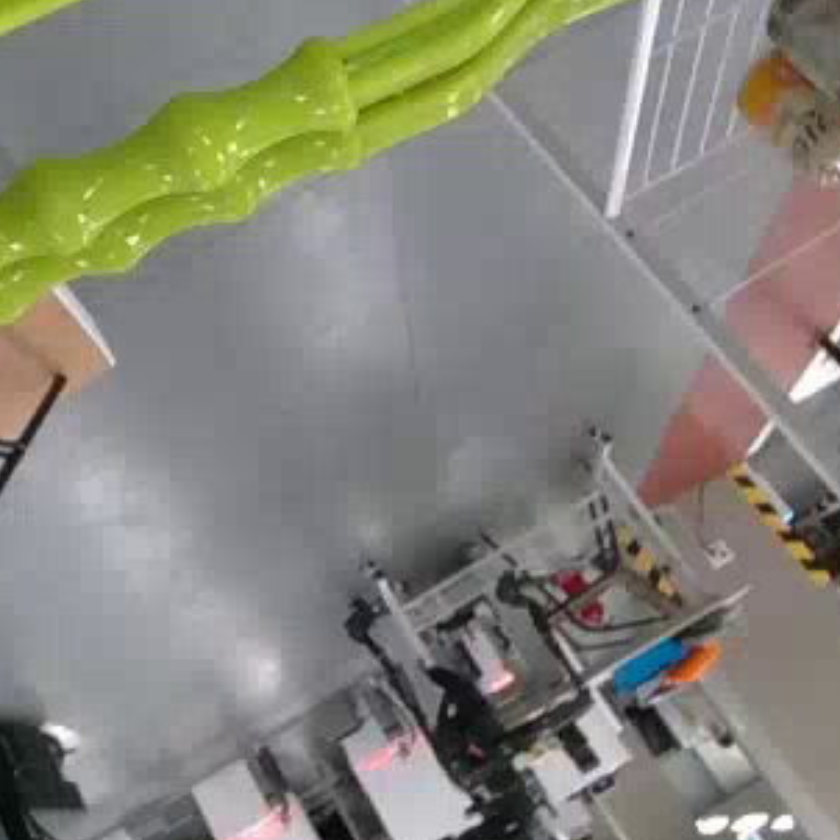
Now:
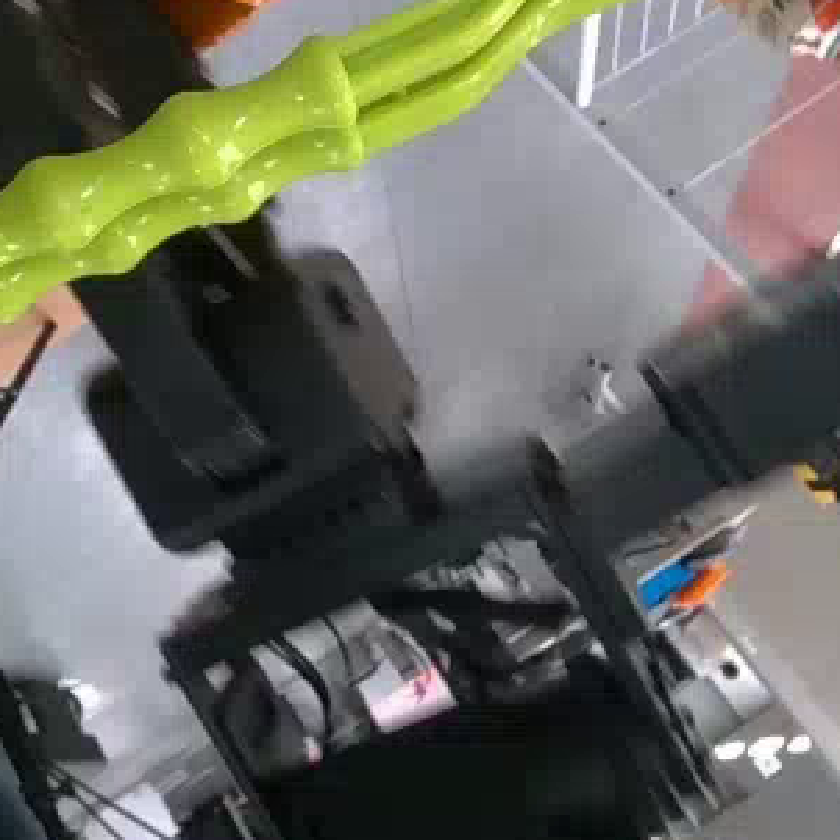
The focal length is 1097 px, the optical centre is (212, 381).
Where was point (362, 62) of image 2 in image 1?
moved
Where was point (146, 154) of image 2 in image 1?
moved
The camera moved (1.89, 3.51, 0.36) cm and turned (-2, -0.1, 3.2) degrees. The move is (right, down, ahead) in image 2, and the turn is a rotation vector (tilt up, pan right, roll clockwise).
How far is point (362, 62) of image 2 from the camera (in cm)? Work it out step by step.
Same point in image 1: it moved, so can't triangulate
Depth by eye ≈ 16.0 cm
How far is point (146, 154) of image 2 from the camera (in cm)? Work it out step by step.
Same point in image 1: it moved, so can't triangulate
Depth by eye ≈ 15.5 cm
